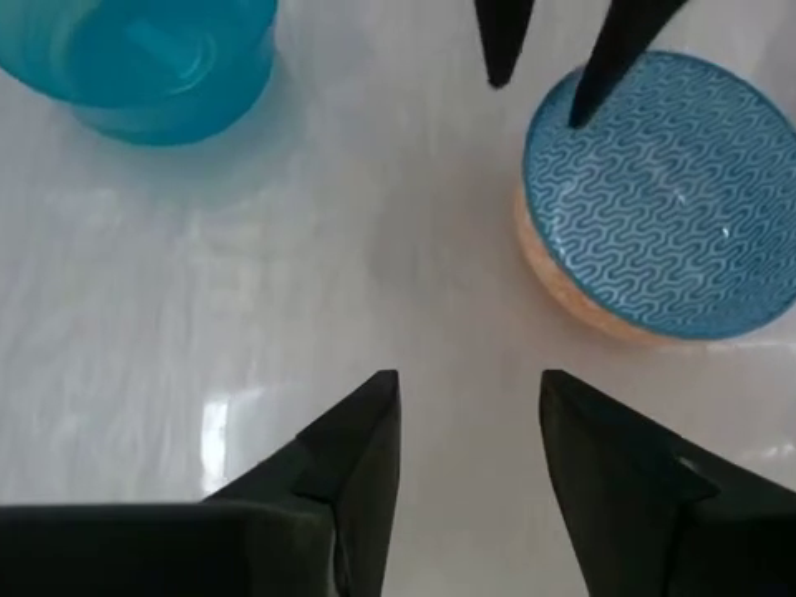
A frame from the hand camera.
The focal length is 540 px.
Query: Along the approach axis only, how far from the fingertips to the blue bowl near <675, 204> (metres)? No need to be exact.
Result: 0.14 m
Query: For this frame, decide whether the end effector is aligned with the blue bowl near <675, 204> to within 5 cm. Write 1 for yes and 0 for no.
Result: 0
